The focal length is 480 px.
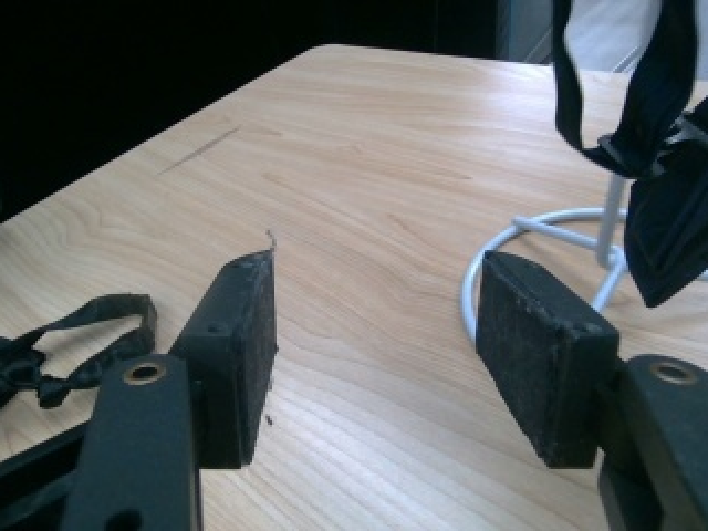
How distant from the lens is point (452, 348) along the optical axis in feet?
0.727

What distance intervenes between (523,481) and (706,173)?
0.394 ft

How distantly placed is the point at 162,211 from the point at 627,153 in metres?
0.314

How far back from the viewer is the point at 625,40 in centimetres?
195.1

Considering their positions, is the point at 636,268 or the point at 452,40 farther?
the point at 452,40

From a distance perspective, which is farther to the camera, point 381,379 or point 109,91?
point 109,91

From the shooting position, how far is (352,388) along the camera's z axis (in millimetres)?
214

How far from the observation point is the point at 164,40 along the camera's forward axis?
103.7 centimetres

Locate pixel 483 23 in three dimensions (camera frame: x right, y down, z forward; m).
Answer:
(0.350, -0.657, 1.308)

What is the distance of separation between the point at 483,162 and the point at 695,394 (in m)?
0.280

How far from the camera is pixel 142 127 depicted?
105.3cm

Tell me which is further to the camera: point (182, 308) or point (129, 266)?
point (129, 266)

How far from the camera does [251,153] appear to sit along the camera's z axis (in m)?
0.393

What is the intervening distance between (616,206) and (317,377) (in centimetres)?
14.4

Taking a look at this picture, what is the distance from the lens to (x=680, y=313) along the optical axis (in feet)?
0.711

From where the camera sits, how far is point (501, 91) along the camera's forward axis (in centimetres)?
40.0

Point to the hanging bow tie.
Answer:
(702, 167)

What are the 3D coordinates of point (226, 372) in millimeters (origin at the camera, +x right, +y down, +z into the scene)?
(-19, 16, 72)
